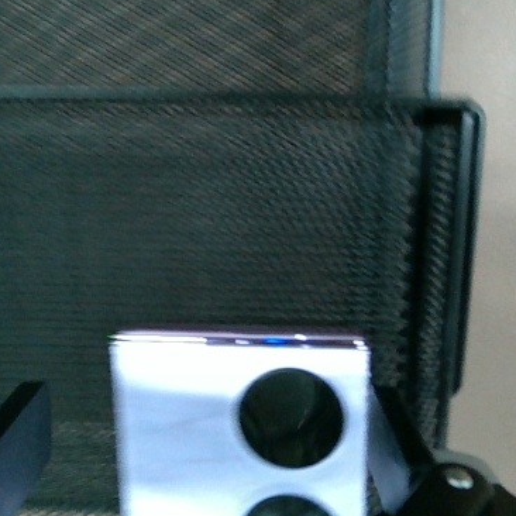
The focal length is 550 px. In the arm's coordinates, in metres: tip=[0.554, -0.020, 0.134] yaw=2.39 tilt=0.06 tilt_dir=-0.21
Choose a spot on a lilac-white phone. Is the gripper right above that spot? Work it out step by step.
Lilac-white phone: at (240, 432)
Going straight down, the gripper lands at: (214, 399)
Error right in the image ≈ 0.008 m
Error up in the image ≈ -0.008 m
Image right, in the arm's axes = (cos(yaw), sin(yaw)) = (cos(2.39), sin(2.39)) = (-0.731, 0.683)
Image up, in the arm's axes = (-sin(yaw), cos(yaw)) = (-0.683, -0.731)
Move = error right · image right + error up · image up = 0.008 · (-0.731, 0.683) + (-0.008) · (-0.683, -0.731) = (0.000, 0.011) m
Target = tip + move = (0.554, -0.020) + (0.000, 0.011) = (0.554, -0.009) m
Length of the move = √(0.000² + 0.011²) = 0.011 m
Lined up (within 0.02 m)? 0.011 < 0.02, so yes
